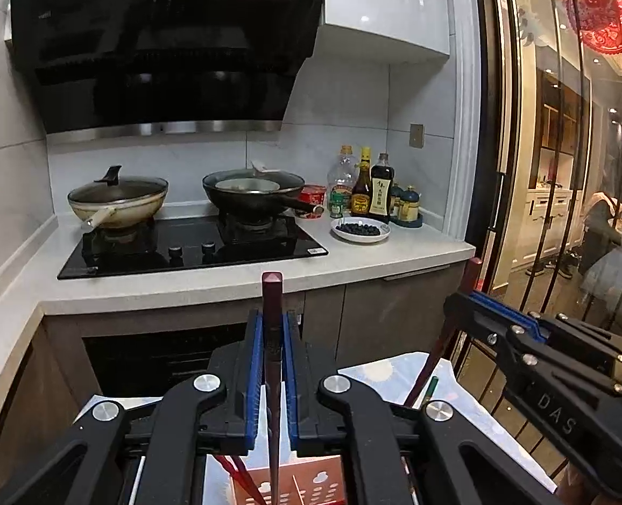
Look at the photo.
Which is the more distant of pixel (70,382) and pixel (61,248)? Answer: Of the pair pixel (70,382) and pixel (61,248), the one farther out is pixel (61,248).
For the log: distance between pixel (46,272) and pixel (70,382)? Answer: The actual distance between pixel (46,272) and pixel (70,382) is close to 31.5 cm.
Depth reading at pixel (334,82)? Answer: From the lens, pixel (334,82) is about 126.7 cm away.
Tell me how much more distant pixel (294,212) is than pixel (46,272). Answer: From the viewpoint, pixel (294,212) is farther than pixel (46,272) by approximately 59.3 cm.
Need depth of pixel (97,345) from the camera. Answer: Along the camera's viewing axis, pixel (97,345) is 68.8 cm out.
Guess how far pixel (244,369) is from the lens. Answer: Pixel (244,369) has a depth from the camera of 8.7 cm.
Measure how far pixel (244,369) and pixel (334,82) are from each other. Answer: A string stretched from pixel (244,369) to pixel (334,82) would measure 140.3 cm.
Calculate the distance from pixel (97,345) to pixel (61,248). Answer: The estimated distance from pixel (61,248) to pixel (97,345) is 38.1 cm.
